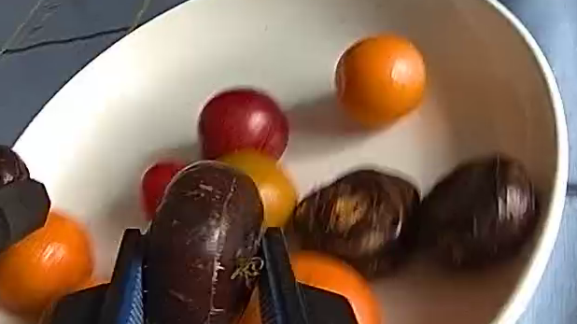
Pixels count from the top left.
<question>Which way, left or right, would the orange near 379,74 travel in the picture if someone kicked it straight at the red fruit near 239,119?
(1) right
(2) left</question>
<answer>2</answer>
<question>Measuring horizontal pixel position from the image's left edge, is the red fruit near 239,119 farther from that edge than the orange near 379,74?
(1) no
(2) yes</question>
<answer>1</answer>
